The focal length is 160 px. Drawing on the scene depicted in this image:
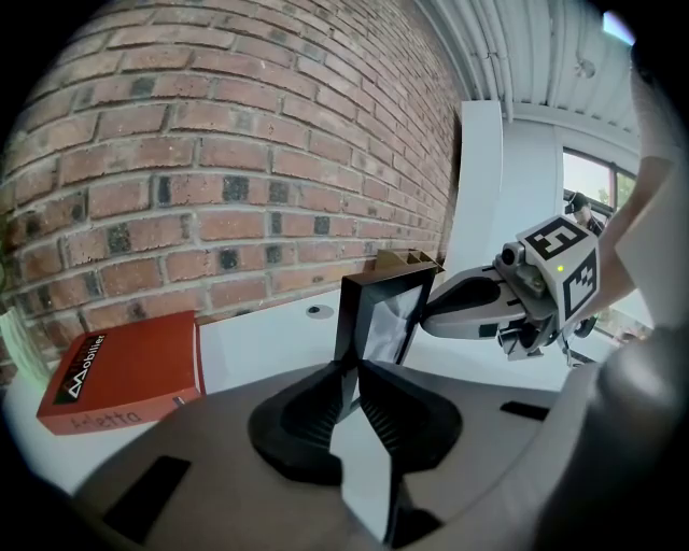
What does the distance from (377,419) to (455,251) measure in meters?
1.110

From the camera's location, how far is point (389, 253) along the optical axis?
445 mm

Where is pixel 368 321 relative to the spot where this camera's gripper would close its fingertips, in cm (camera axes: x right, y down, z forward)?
(0.6, -2.4, -0.6)

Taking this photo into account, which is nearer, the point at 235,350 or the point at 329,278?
the point at 235,350

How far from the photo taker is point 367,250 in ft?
1.609

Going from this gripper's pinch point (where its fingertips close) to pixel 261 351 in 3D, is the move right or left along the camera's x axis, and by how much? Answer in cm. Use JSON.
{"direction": "left", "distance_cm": 13.3}

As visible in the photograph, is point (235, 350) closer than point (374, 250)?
Yes

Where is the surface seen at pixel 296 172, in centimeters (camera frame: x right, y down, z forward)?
(-9.7, -20.0, 27.2)

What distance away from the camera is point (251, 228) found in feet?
0.827

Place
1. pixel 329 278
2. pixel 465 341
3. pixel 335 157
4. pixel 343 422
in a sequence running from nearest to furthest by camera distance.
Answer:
pixel 343 422
pixel 465 341
pixel 335 157
pixel 329 278

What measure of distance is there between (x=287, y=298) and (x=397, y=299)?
285 mm

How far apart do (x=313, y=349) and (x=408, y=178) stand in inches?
24.87

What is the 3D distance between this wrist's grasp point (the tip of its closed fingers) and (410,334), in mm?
87

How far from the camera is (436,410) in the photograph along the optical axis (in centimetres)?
4.5

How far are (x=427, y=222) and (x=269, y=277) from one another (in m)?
0.787

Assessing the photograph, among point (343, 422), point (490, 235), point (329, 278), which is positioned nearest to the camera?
point (343, 422)

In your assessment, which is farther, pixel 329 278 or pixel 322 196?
pixel 329 278

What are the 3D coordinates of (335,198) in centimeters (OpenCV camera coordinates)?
(-2.8, -18.2, 35.3)

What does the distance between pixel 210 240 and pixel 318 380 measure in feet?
0.876

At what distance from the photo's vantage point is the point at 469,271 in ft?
0.579

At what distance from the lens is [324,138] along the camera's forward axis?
11.02 inches

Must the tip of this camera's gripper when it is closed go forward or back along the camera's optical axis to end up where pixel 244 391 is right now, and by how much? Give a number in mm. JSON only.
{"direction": "back", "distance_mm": 53}

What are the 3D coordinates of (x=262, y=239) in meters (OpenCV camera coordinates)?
(-0.155, -0.069, 0.272)

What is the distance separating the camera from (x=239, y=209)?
22.8 cm

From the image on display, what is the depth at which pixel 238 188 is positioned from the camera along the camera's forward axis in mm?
215

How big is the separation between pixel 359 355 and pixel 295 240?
0.898 ft

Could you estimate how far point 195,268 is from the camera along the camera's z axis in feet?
0.668
